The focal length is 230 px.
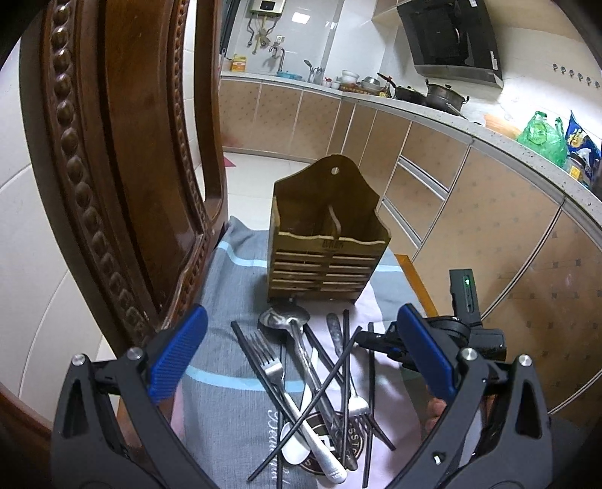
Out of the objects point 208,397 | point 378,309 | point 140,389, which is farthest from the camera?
point 378,309

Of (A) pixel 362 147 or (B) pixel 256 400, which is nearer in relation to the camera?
(B) pixel 256 400

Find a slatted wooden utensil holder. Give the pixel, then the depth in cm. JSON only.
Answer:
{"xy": [327, 241], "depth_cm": 25.2}

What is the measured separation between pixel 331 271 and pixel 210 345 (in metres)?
0.176

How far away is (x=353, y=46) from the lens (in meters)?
1.682

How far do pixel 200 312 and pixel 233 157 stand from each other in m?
2.108

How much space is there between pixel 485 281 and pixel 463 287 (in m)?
0.540

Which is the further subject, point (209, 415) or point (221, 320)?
point (221, 320)

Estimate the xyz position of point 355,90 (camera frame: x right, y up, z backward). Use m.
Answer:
(0.467, 1.305, -1.718)

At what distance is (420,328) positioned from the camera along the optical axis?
8.6cm

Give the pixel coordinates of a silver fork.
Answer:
[324, 448]

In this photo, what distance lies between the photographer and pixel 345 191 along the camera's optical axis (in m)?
0.287

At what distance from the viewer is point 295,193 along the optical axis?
0.926 feet

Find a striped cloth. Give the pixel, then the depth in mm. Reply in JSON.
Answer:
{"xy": [233, 286], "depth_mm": 325}

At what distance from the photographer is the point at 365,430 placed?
0.181 meters

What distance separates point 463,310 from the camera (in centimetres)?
16.5

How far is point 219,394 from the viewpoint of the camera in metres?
0.195

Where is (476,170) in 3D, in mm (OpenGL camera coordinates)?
(568, 217, -575)

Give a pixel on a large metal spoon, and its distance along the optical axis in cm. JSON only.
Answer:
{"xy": [282, 320], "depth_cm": 26.6}

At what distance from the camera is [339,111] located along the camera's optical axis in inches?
74.54

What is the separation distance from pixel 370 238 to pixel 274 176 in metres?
1.567
